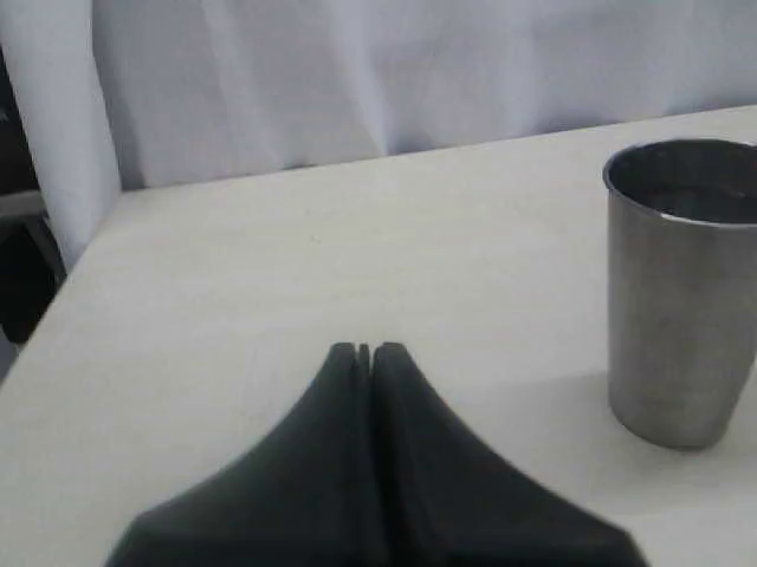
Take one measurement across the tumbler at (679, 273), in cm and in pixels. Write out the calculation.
True span ≈ 16.2 cm
Opposite edges: (679, 139), (679, 448)
Span in pixels = 448 − 139 = 309 px
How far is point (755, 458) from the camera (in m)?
0.30
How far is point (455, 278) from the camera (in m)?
0.47
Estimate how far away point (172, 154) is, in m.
0.66
